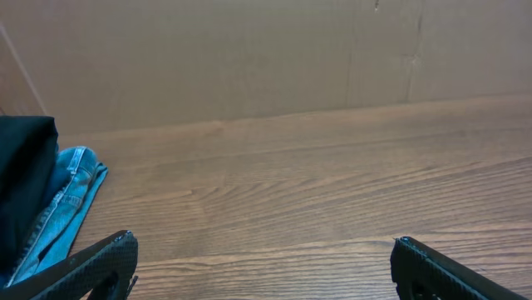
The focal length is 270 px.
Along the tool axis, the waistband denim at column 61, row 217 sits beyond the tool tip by 0.187 m.
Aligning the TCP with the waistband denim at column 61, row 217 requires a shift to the left.
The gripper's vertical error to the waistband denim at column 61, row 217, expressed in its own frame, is 0.145 m down.
